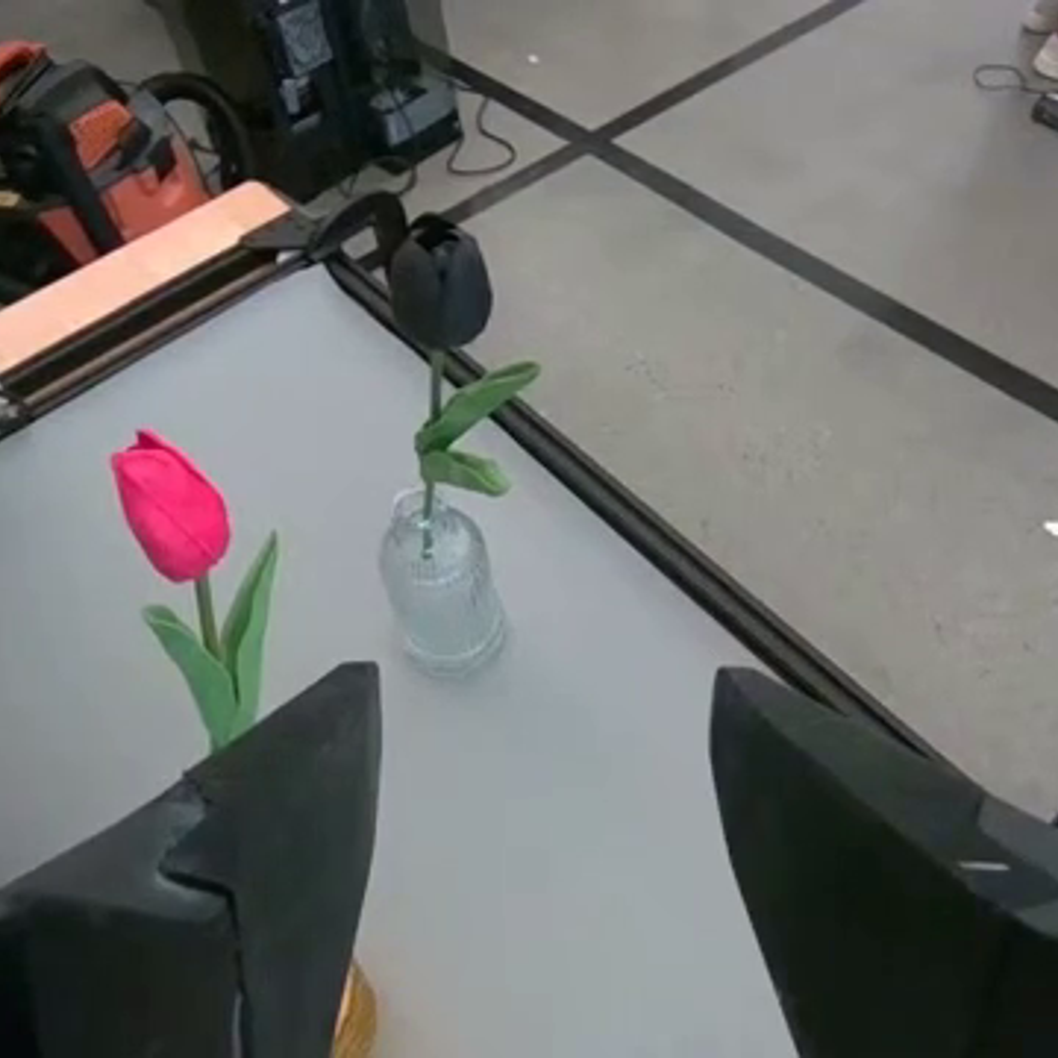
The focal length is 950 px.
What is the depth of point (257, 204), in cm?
90.1
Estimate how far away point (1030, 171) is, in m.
2.10
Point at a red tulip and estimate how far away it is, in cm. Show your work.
Position in the image: (168, 495)
Edge pixels: (113, 456), (217, 560)
Size in pixels = √((217 - 113)² + (560 - 456)²) = 147 px
True size ≈ 4.4 cm
Distance = focal length · true size / size in pixels = 950 · 4.4 / 147 = 28.4 cm
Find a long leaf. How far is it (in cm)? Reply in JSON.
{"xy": [245, 621], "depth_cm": 31.3}
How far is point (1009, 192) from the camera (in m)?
2.07
